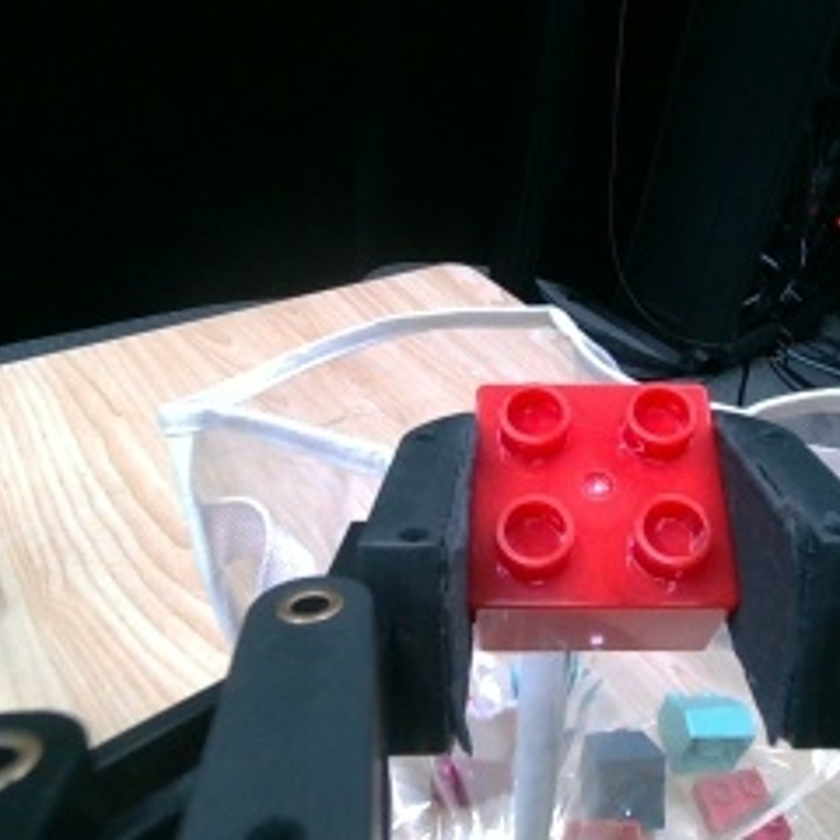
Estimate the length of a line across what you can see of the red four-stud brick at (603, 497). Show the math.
True size ≈ 3.8 cm
Opposite edges: (603, 386), (603, 649)
Size in the image = 649 − 386 = 263 px
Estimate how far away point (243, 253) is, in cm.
145.8
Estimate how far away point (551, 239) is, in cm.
178.8
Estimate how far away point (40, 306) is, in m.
1.287
